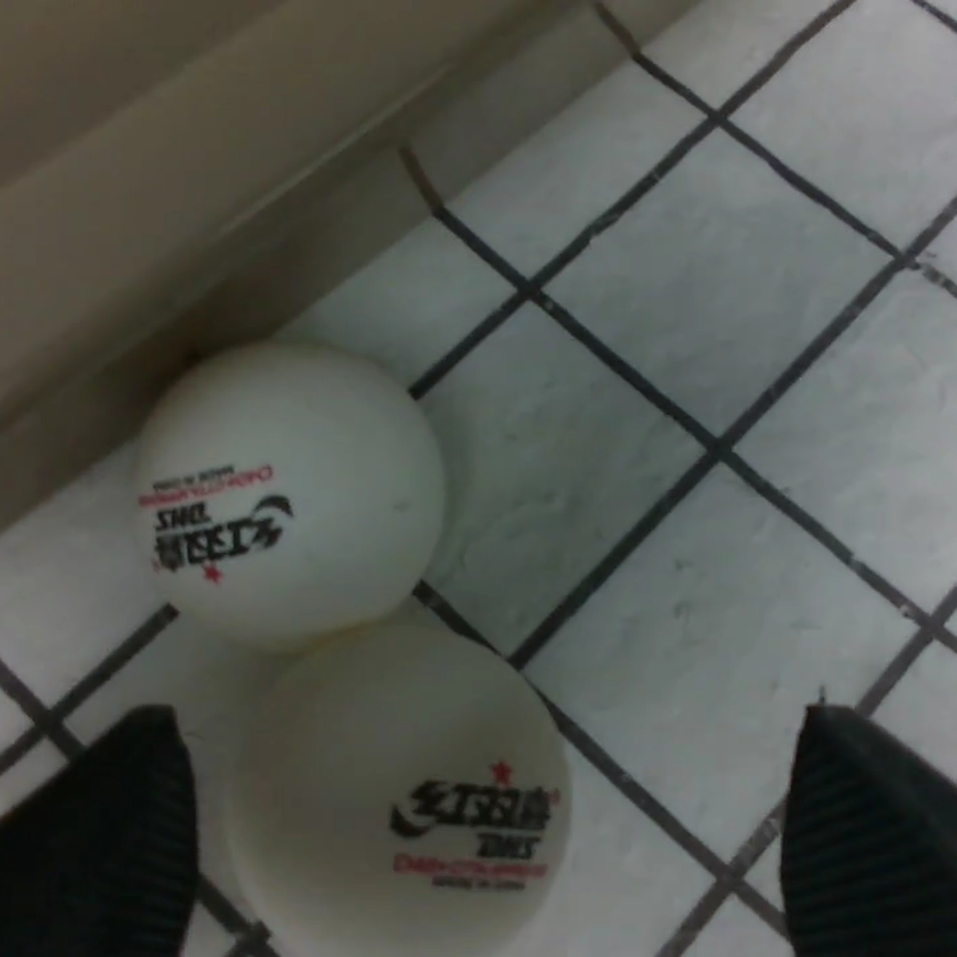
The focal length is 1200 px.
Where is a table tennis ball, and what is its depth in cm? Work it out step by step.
Position in the image: (399, 786)
Edge pixels: (230, 788), (569, 788)
Span in the image = 569 - 230 = 339 px
True span ~ 3.7 cm
Distance = focal length * true span / span in the image = 1200 * 3.7 / 339 = 13.1 cm
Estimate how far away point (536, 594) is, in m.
0.170
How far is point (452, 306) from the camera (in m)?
0.188
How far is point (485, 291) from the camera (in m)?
0.190
